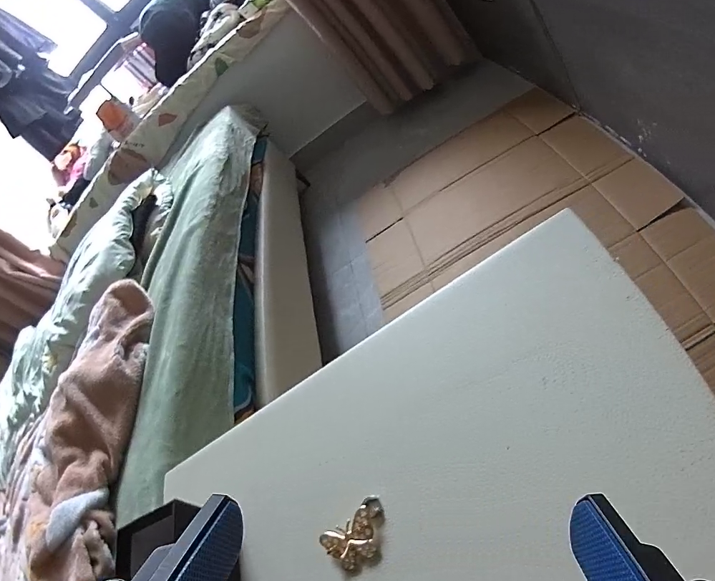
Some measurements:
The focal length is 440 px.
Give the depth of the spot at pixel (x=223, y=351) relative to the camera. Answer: Depth: 63.8 cm.
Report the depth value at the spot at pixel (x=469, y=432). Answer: Roughly 22.7 cm from the viewpoint.
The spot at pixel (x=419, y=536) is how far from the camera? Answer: 20.8 cm from the camera.
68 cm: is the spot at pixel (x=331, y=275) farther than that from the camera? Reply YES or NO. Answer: YES
